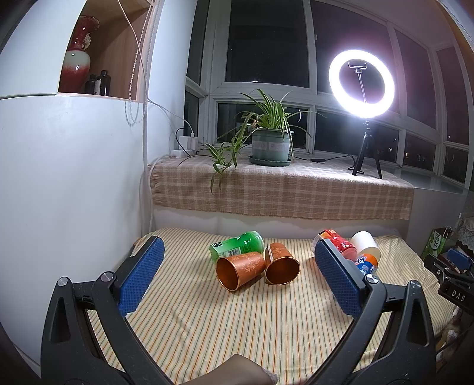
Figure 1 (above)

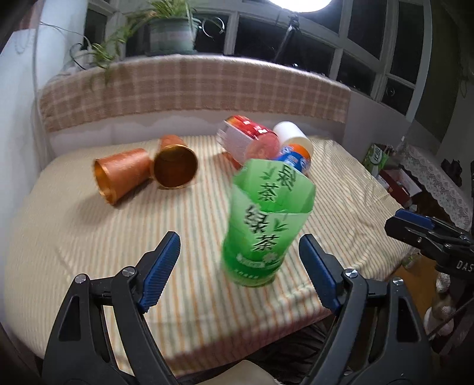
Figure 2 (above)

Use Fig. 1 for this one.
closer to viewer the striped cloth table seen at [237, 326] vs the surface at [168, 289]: The striped cloth table seen at [237, 326]
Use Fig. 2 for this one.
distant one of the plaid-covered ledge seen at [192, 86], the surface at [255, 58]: The surface at [255, 58]
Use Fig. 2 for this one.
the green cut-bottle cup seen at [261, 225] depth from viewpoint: 11.4 cm
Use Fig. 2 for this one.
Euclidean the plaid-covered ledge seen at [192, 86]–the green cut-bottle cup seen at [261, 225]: 37.4 cm
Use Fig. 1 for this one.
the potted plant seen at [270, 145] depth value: 56.3 cm
